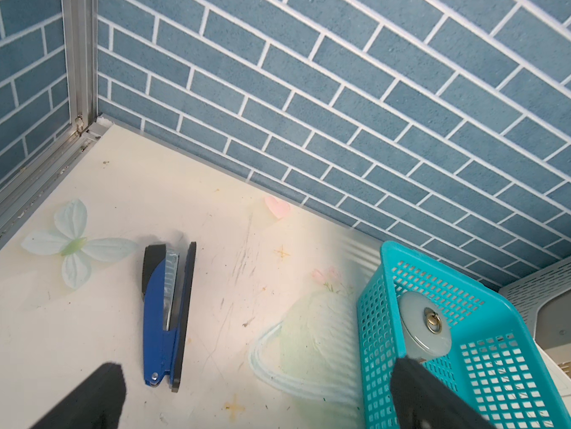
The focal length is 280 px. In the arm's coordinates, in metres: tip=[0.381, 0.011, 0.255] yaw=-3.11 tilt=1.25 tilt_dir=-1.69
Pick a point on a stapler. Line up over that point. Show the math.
Stapler: pixel (163, 311)
Spot straight below the gripper: below the image
Gap right in the image ≈ -0.014 m
Gap up in the image ≈ 0.104 m
Image right, in the arm's axes = (cos(yaw), sin(yaw)) = (cos(-3.11), sin(-3.11)) = (-1.000, -0.032)
Image up, in the arm's axes = (-sin(yaw), cos(yaw)) = (0.032, -1.000)
Move = gap right · image right + gap up · image up = -0.014 · (-1.000, -0.032) + 0.104 · (0.032, -1.000) = (0.017, -0.104) m
Target = tip + move = (0.381, 0.011) + (0.017, -0.104) = (0.398, -0.093) m
Length of the move = √(0.017² + (-0.104)²) = 0.105 m
Lined up already (within 0.02 m)? 0.105 ≥ 0.02, so no
